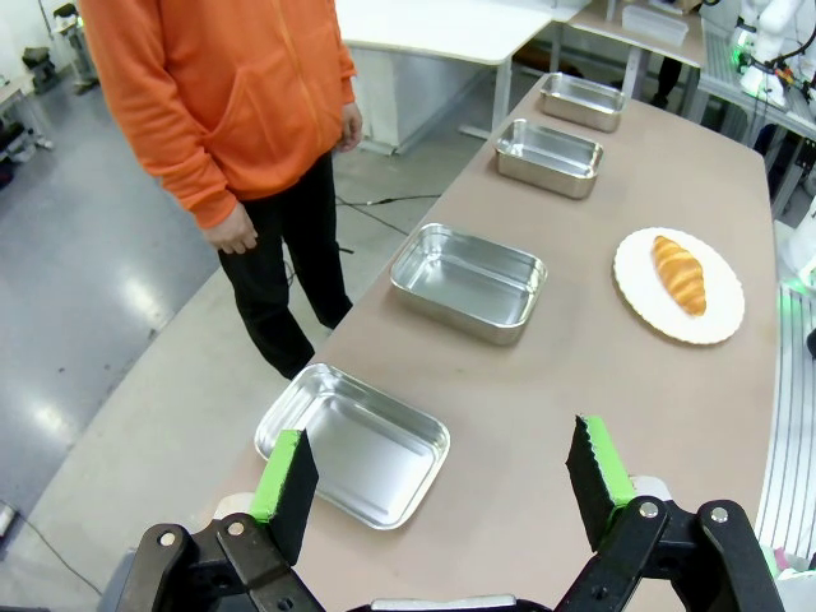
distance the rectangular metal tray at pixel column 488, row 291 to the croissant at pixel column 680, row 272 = 29 centimetres.
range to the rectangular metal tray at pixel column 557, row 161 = 80 centimetres.
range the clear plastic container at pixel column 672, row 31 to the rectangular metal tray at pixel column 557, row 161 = 117 centimetres.
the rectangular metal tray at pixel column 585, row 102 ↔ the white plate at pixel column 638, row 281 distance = 55 centimetres.
